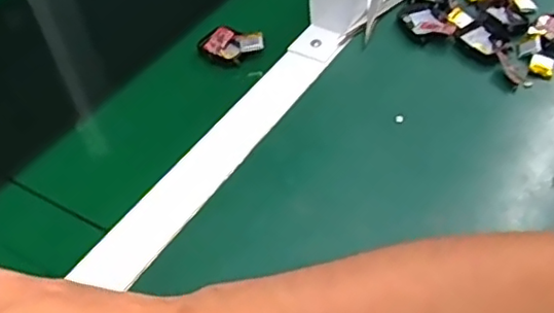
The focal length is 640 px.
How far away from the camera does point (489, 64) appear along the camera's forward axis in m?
0.517

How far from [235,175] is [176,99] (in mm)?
468

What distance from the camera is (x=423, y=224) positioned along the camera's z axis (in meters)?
0.433

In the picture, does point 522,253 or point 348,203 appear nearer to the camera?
point 522,253

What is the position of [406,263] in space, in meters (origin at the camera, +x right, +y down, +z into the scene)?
(0.069, 0.057, 0.337)

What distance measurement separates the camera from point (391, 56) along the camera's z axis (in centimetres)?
53.5

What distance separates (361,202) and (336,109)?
94 mm

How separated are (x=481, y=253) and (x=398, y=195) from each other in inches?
4.95

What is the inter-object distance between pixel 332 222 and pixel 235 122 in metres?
0.130

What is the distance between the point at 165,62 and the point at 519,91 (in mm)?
520

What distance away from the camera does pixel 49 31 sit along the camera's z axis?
2.830 feet

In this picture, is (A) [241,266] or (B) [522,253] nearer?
(B) [522,253]

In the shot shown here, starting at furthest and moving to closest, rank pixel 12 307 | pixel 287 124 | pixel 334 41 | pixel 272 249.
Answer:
pixel 334 41, pixel 287 124, pixel 272 249, pixel 12 307

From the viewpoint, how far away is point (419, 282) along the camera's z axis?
324 mm

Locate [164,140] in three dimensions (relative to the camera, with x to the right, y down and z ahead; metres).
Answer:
(-0.163, -0.024, 0.954)

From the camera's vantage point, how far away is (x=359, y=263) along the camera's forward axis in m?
0.345

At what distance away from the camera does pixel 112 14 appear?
85.0cm

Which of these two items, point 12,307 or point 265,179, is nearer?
point 12,307

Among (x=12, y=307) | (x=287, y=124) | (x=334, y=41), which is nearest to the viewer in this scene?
(x=12, y=307)

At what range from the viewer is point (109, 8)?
2.768ft

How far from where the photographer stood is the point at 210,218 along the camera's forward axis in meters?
0.453

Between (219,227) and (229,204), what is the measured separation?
0.017m

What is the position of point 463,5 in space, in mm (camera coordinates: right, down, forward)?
(170, -138, 565)
